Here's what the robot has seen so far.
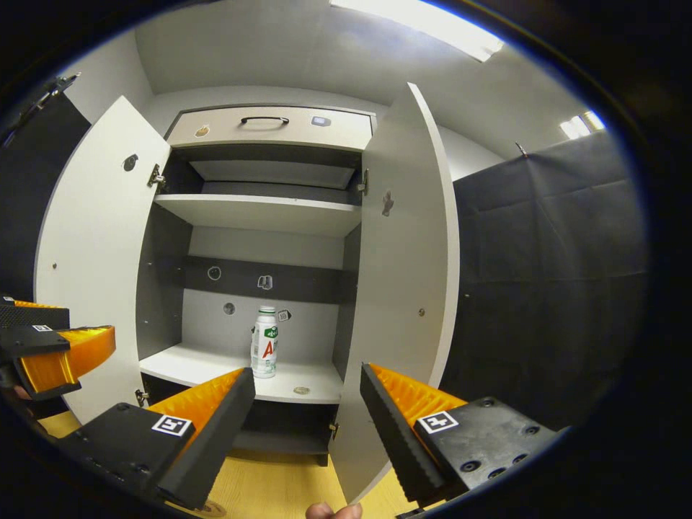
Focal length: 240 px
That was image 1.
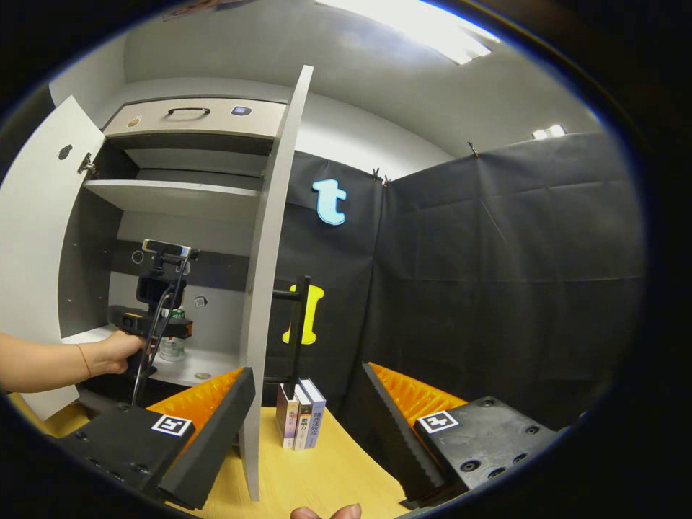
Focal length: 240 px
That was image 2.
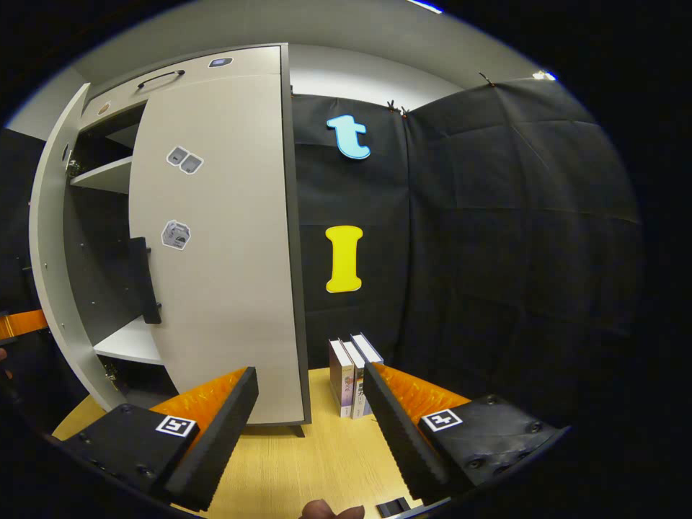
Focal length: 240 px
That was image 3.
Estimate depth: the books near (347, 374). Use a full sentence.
From the lens, the books near (347, 374) are about 49.3 centimeters away.
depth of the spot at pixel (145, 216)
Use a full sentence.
From where the picture was taken, the spot at pixel (145, 216) is about 24.1 centimeters away.
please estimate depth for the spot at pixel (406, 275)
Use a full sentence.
In this image, the depth of the spot at pixel (406, 275) is roughly 115.3 centimeters.
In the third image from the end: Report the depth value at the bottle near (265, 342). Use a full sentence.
The camera is separated from the bottle near (265, 342) by 47.8 centimeters.
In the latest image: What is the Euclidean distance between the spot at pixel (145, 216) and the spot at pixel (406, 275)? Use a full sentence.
The direct distance between the spot at pixel (145, 216) and the spot at pixel (406, 275) works out to 110.6 centimeters.
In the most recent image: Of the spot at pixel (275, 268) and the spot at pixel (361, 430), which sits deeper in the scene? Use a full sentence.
Of the pair the spot at pixel (275, 268) and the spot at pixel (361, 430), the one farther out is the spot at pixel (361, 430).
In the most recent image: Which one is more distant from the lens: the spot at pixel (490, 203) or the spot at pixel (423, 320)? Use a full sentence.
Of the pair the spot at pixel (490, 203) and the spot at pixel (423, 320), the one farther out is the spot at pixel (423, 320).
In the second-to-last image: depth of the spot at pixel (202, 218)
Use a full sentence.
The picture puts the spot at pixel (202, 218) at a depth of 59.9 centimeters.
